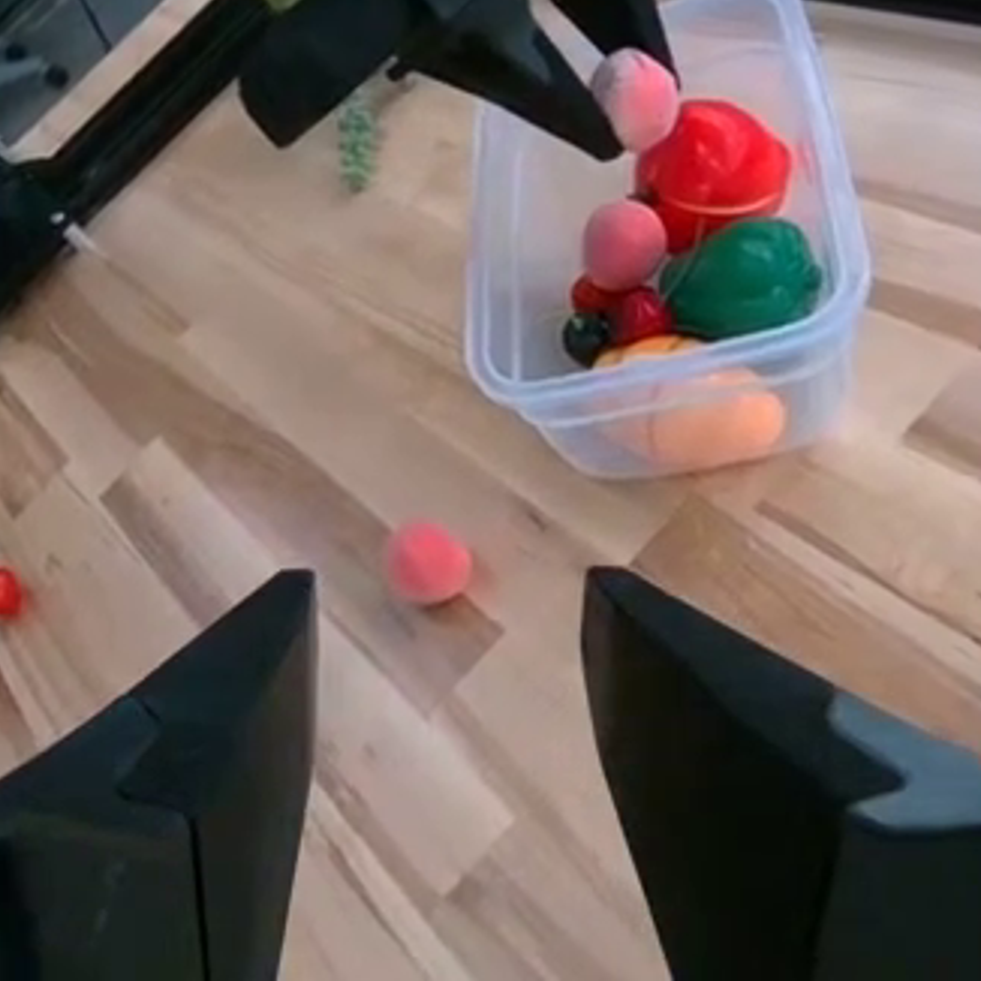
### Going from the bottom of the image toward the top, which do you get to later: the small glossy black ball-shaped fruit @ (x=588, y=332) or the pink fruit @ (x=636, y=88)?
the pink fruit

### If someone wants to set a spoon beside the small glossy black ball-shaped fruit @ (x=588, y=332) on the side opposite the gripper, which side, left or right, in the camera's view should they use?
right

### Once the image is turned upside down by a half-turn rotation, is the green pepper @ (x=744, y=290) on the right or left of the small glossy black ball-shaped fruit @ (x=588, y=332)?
left

